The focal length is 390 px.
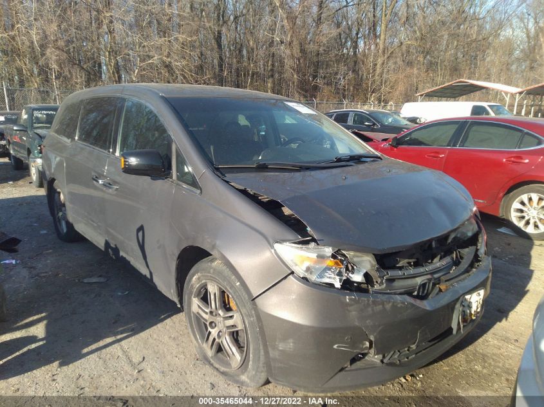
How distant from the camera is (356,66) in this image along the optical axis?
31.6 meters

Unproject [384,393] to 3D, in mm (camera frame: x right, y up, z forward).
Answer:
(692, -1173, 2412)

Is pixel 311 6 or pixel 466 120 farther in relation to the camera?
pixel 311 6

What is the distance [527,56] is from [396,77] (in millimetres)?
17216

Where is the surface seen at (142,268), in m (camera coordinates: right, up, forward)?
(-1.06, -0.53, 3.18)

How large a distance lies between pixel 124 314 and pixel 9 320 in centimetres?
91

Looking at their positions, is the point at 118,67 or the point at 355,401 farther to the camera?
the point at 118,67

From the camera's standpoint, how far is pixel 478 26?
111 feet

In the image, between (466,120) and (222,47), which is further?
(222,47)

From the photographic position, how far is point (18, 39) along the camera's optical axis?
19172 millimetres

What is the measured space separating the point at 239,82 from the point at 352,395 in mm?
25826

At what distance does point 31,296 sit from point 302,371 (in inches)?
114

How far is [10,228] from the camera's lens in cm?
552

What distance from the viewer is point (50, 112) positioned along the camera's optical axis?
29.4ft

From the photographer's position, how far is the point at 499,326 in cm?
314

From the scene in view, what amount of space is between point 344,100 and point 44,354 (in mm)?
28937

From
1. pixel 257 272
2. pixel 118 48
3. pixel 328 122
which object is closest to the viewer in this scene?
pixel 257 272

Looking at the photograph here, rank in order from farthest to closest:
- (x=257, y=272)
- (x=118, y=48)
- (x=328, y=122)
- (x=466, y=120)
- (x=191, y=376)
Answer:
1. (x=118, y=48)
2. (x=466, y=120)
3. (x=328, y=122)
4. (x=191, y=376)
5. (x=257, y=272)

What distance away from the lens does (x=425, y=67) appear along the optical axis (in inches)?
1298

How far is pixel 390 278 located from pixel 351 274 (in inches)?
8.8

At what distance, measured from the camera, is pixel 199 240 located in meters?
2.42

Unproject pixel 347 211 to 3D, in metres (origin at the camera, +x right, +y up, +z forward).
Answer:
(0.44, -0.05, 2.24)

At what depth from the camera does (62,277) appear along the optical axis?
157 inches
